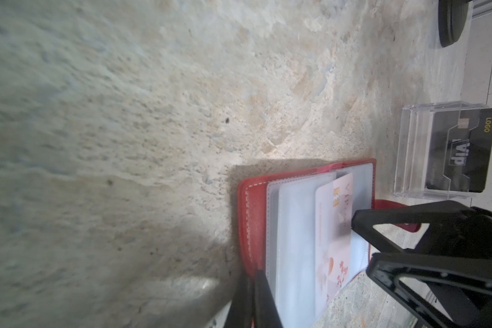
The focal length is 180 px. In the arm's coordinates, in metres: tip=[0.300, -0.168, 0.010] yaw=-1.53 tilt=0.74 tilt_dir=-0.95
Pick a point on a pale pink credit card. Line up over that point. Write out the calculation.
Pale pink credit card: pixel (333, 227)
Going straight down, the gripper lands at: (247, 276)
Error right in the picture ≈ 0.073 m
Error up in the picture ≈ 0.010 m
Picture right, in the arm's axes = (cos(yaw), sin(yaw)) = (cos(-1.53), sin(-1.53)) = (0.041, -0.999)
Picture up, in the arm's axes = (-sin(yaw), cos(yaw)) = (0.999, 0.041)
Move = error right * picture right + error up * picture up = 0.073 * (0.041, -0.999) + 0.010 * (0.999, 0.041) = (0.013, -0.073) m
Goal = tip + move = (0.300, -0.168) + (0.013, -0.073) = (0.313, -0.241) m
Length of the move = sqrt(0.013^2 + (-0.073)^2) = 0.074 m
Already lined up (within 0.02 m)? 0.074 >= 0.02, so no
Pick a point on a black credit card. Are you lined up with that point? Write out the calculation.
Black credit card: pixel (458, 150)
Going straight down, the gripper lands at: (247, 276)
Error right in the picture ≈ 0.276 m
Error up in the picture ≈ 0.065 m
Picture right, in the arm's axes = (cos(yaw), sin(yaw)) = (cos(-1.53), sin(-1.53)) = (0.041, -0.999)
Picture up, in the arm's axes = (-sin(yaw), cos(yaw)) = (0.999, 0.041)
Move = error right * picture right + error up * picture up = 0.276 * (0.041, -0.999) + 0.065 * (0.999, 0.041) = (0.076, -0.273) m
Goal = tip + move = (0.300, -0.168) + (0.076, -0.273) = (0.376, -0.441) m
Length of the move = sqrt(0.076^2 + (-0.273)^2) = 0.283 m
Lined up (within 0.02 m)? 0.283 >= 0.02, so no
